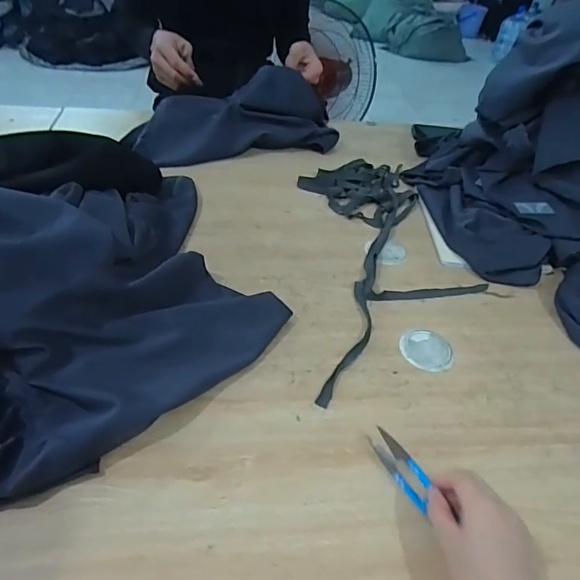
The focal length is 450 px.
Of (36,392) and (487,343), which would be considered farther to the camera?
(487,343)

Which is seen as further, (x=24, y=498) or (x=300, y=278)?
(x=300, y=278)

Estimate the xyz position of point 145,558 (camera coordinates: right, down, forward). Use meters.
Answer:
(-0.120, 0.221, 0.374)

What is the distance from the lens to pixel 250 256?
2.214 feet

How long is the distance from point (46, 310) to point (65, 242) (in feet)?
0.247

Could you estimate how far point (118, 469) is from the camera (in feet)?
1.404

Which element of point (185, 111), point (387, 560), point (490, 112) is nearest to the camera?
point (387, 560)

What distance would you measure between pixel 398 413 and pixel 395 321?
0.140 meters

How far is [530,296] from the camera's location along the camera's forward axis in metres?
0.660

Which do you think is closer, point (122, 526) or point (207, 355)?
point (122, 526)

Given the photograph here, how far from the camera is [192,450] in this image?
0.451 metres

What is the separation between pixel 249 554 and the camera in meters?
0.379

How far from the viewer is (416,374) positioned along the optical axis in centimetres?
53.9

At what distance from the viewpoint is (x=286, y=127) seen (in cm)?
90.1

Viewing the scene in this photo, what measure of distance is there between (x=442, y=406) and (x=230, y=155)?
630mm

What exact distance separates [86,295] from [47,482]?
18.9 cm

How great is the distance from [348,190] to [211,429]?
50.5 cm

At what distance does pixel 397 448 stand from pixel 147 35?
3.393ft

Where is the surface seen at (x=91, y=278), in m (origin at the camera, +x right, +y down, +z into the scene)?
(-0.217, -0.012, 0.497)

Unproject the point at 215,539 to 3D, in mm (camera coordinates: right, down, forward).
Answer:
(-64, 215, 390)

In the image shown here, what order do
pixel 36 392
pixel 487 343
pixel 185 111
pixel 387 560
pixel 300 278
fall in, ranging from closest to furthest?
pixel 387 560 → pixel 36 392 → pixel 487 343 → pixel 300 278 → pixel 185 111

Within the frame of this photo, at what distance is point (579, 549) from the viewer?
408 mm

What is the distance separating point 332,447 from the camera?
0.462m
